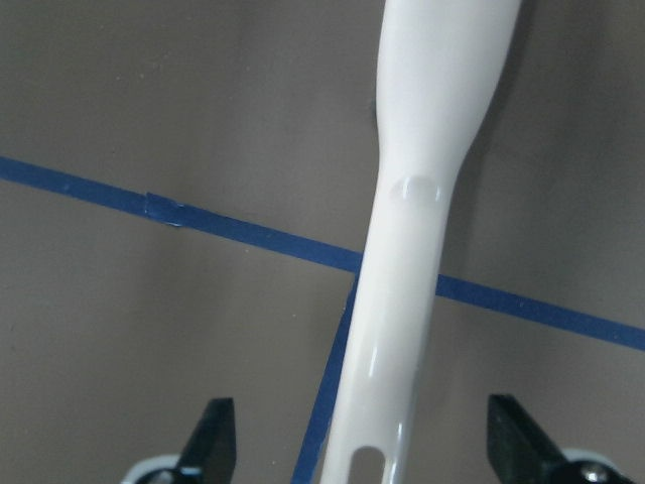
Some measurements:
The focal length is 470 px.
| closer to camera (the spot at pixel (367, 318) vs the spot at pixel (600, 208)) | The spot at pixel (367, 318) |
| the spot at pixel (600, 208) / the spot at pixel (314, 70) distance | 133 mm |
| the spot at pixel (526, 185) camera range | 195 mm |
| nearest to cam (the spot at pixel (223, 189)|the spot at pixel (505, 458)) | The spot at pixel (505, 458) |
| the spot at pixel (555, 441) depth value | 225 mm |
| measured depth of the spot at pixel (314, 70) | 186 mm |
